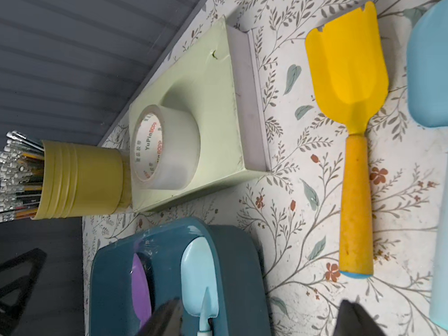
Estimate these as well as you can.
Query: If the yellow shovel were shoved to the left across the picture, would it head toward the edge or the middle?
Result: the middle
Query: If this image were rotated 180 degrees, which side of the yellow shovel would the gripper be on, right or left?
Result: right
